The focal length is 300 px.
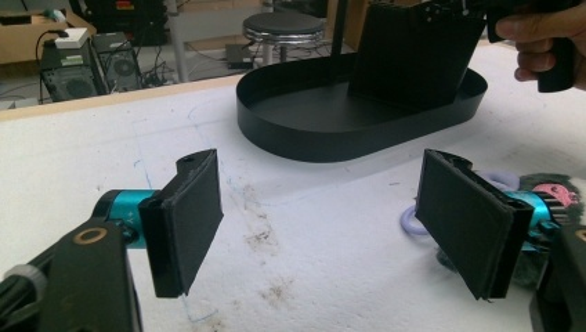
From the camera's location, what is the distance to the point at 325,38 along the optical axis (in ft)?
8.406

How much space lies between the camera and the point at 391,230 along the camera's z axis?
0.195 m

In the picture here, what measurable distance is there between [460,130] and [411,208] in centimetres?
14.5

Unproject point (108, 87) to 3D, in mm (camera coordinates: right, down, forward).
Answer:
(-810, -342, 1314)

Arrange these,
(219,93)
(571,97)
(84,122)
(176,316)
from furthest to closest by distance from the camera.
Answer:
(571,97) > (219,93) > (84,122) > (176,316)

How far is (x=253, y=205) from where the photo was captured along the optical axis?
0.206 metres

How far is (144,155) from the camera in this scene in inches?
9.69

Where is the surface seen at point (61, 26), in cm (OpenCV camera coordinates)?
(-125.7, -75.4, 162.1)

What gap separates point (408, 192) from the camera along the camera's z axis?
0.736 feet

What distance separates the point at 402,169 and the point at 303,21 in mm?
1014

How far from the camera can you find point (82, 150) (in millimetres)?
248

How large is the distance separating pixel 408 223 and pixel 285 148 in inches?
4.28

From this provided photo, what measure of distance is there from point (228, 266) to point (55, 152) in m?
0.187

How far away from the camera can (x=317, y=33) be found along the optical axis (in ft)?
3.463

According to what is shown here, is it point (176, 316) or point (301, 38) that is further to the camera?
point (301, 38)

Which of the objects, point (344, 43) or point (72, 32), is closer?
point (72, 32)

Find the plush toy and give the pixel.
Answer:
(546,190)

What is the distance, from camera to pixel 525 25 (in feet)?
0.795
